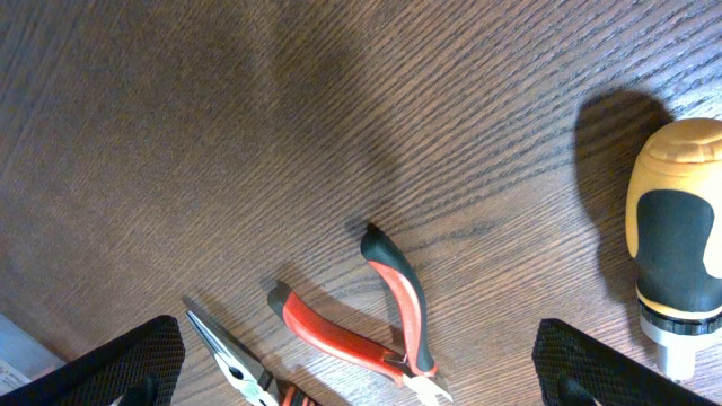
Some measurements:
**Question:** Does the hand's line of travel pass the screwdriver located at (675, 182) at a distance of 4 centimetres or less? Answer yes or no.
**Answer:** No

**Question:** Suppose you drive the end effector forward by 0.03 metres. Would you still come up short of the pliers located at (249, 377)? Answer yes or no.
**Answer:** Yes

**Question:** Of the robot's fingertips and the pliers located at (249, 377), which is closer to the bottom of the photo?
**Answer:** The pliers located at (249, 377)

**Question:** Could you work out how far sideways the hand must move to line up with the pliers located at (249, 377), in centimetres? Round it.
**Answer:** Left by 6 centimetres

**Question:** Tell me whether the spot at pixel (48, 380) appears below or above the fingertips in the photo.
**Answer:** Below

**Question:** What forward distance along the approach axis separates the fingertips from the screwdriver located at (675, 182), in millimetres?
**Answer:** 26 millimetres

